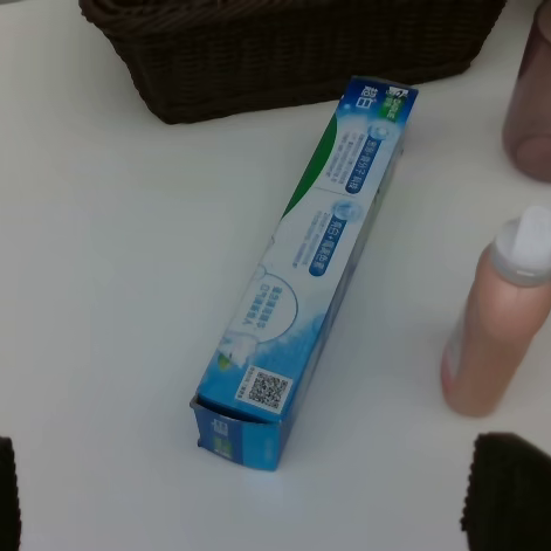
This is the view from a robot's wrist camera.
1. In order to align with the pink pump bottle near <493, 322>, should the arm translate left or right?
right
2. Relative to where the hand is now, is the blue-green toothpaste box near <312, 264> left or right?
right
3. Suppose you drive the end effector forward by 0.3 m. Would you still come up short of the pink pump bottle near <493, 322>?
no
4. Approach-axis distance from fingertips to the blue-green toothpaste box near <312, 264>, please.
roughly 0.226 m
